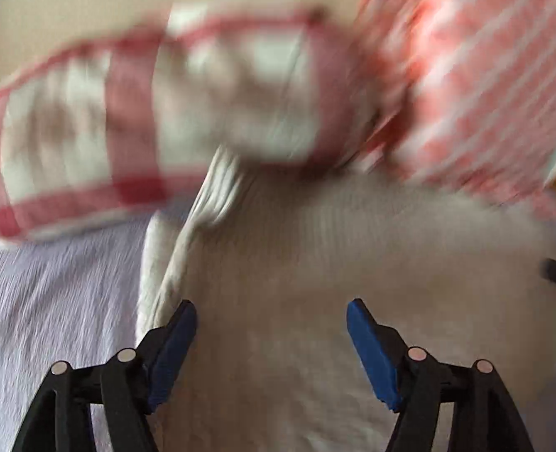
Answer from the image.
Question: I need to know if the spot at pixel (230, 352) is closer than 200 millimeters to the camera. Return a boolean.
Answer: True

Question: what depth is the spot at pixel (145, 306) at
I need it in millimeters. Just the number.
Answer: 138

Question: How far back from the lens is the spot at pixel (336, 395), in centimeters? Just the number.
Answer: 12.2

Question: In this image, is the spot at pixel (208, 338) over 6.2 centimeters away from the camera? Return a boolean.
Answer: True

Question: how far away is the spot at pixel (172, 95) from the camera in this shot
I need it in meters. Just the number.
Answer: 0.137

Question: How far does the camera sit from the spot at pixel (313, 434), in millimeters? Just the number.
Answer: 106

